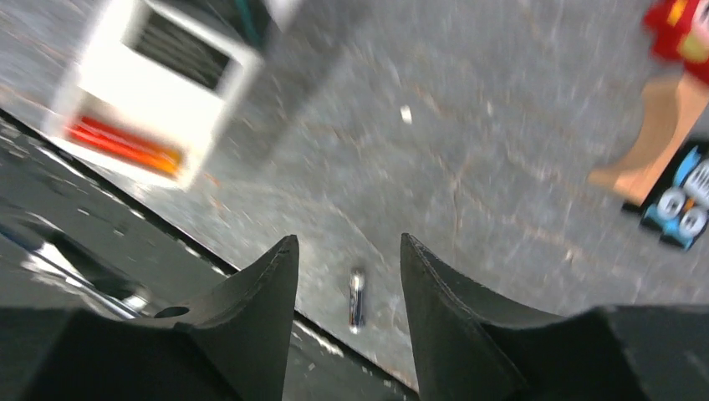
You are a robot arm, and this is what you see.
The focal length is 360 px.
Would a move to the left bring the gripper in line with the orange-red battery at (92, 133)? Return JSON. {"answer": true}
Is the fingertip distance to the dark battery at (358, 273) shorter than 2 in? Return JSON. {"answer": false}
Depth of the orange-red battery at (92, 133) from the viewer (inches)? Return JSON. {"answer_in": 5.5}
